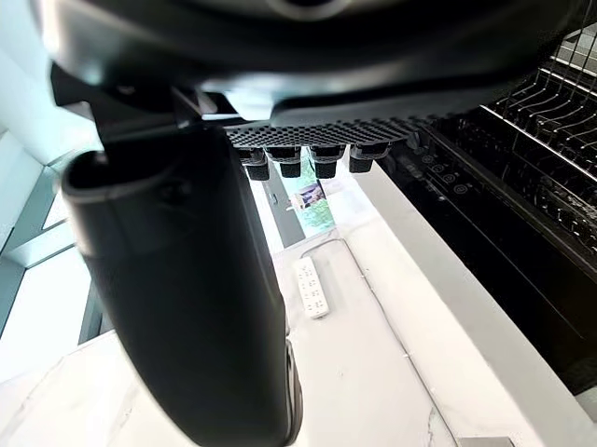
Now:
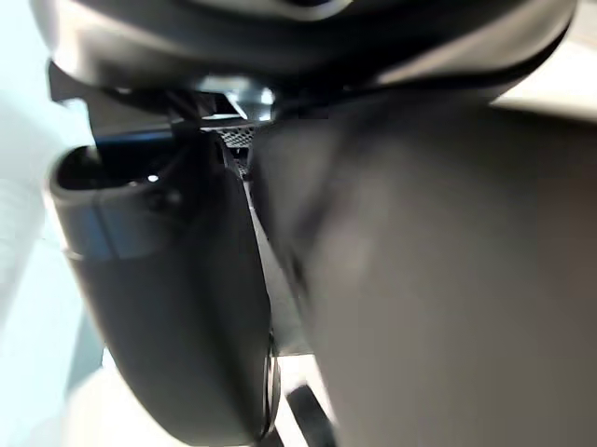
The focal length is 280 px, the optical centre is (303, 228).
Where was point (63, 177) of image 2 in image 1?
on the gripper
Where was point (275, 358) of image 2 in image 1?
on the gripper
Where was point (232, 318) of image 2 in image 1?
on the gripper
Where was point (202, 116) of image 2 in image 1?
on the gripper
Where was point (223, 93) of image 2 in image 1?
on the gripper
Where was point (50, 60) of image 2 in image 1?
on the gripper
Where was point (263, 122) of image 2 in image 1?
on the gripper
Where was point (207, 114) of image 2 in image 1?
on the gripper
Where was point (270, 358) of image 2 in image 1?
on the gripper
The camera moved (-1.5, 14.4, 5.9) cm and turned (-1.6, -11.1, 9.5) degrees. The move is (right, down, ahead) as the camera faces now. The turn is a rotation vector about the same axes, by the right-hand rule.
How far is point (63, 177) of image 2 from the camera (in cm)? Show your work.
Match in image 1: it moves with the camera, so can't triangulate
Depth ≈ 4.5 cm
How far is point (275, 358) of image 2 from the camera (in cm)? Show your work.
Match in image 1: it moves with the camera, so can't triangulate
Depth ≈ 8.6 cm
